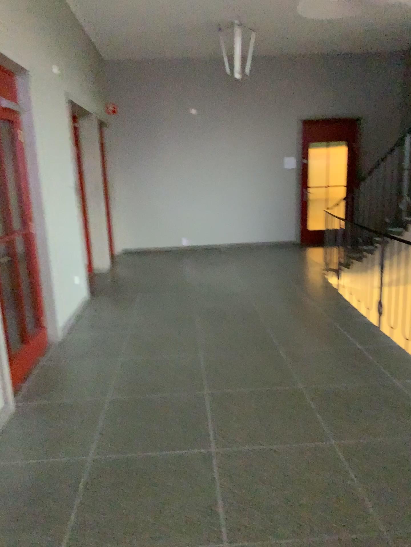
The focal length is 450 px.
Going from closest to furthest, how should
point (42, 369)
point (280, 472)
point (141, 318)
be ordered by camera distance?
point (280, 472), point (42, 369), point (141, 318)

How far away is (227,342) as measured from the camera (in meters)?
4.16

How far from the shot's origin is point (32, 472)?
241 cm

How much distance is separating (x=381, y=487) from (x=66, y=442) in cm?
174

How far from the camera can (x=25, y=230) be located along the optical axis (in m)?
3.67

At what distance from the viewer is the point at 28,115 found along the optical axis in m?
3.74

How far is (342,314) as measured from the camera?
4.78m

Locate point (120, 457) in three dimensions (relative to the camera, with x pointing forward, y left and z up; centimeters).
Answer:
(252, 47, -106)

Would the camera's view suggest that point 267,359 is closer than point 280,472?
No

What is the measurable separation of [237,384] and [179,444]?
2.70ft

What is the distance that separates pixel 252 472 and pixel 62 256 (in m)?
3.08

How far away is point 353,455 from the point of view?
248 cm

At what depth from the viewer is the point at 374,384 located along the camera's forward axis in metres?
3.27

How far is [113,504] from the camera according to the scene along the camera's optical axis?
217 cm

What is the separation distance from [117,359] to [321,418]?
5.87 ft

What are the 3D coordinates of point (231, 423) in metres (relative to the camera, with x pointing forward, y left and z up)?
(2.84, -0.17, -0.98)

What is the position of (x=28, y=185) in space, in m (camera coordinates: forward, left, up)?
(3.76, 1.46, 0.68)

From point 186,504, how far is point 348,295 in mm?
3342

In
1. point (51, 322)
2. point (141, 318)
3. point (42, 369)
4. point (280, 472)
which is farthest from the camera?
point (141, 318)

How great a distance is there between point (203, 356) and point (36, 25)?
128 inches

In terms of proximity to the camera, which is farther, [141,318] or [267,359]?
[141,318]

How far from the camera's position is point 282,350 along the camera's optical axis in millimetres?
3934
